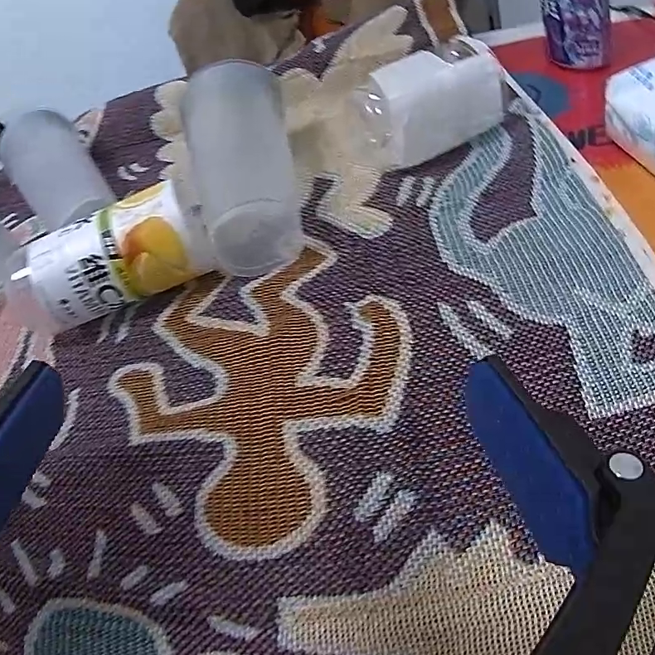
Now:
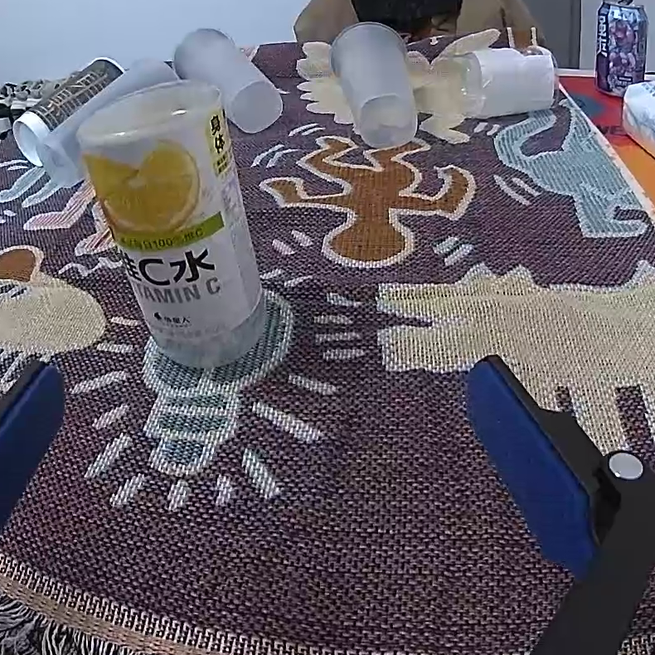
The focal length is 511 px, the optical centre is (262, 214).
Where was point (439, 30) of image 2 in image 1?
[330, 5]
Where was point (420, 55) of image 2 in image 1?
[304, 71]
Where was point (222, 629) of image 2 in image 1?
out of view
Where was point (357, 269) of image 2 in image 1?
[246, 565]
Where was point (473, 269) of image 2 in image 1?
[418, 551]
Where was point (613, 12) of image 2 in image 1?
out of view
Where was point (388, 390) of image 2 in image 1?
out of view
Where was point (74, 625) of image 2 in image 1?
out of view
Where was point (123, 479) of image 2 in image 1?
out of view
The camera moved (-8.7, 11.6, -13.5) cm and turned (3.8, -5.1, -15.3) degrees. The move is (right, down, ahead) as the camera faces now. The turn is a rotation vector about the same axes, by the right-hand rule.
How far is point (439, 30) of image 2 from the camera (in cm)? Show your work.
Same point in image 1: (330, 5)
Lens distortion: too large to triangulate
Estimated depth ~ 98.3 cm
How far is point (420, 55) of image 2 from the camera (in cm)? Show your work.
Same point in image 1: (304, 71)
Lens distortion: too large to triangulate
Estimated depth ~ 58.6 cm
